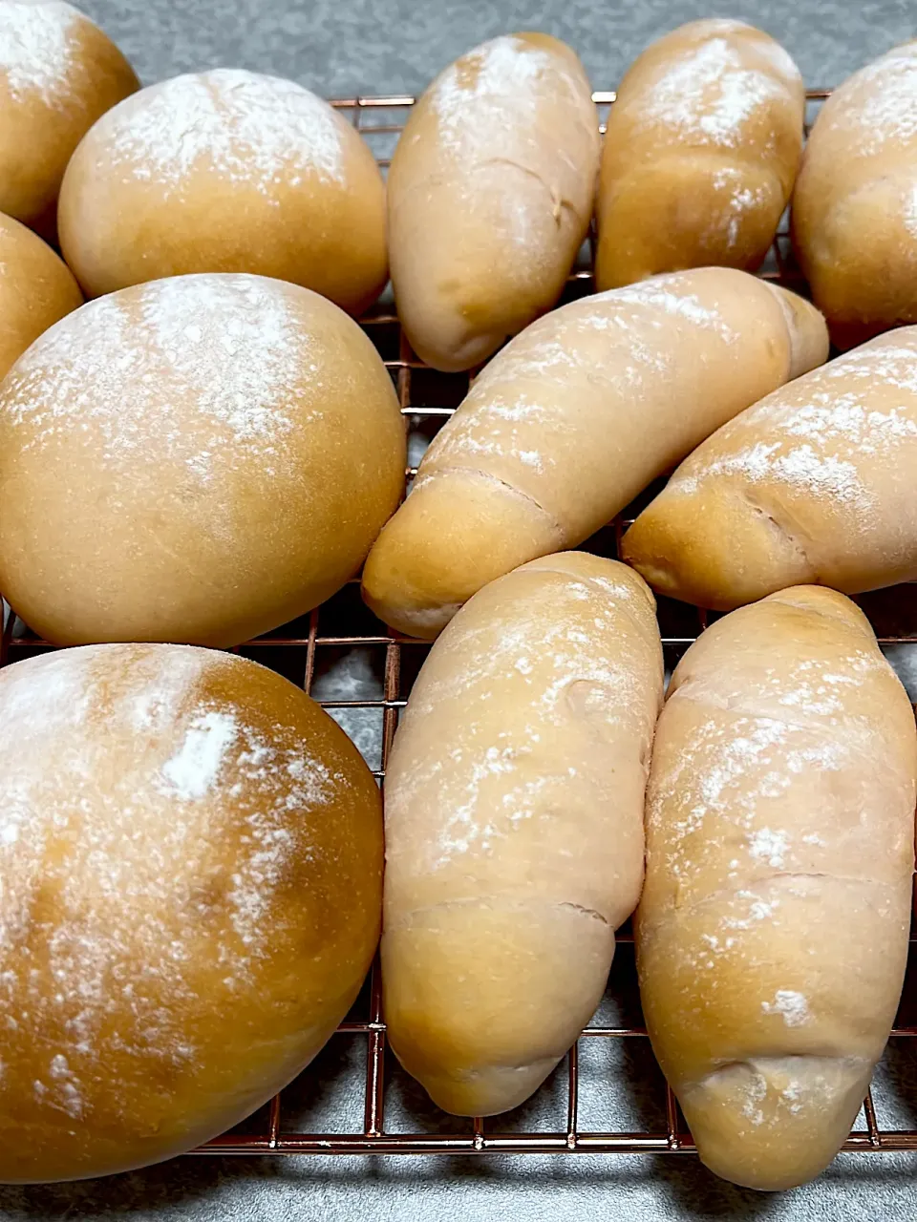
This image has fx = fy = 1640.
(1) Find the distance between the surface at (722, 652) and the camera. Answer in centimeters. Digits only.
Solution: 38.0
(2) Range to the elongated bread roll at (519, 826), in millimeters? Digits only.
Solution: 353
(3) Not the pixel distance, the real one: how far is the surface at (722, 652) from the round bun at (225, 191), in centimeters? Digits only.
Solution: 17.8
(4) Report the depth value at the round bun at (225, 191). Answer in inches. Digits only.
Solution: 16.9
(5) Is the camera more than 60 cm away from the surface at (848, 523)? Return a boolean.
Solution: false
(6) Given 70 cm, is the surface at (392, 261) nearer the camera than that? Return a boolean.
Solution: true
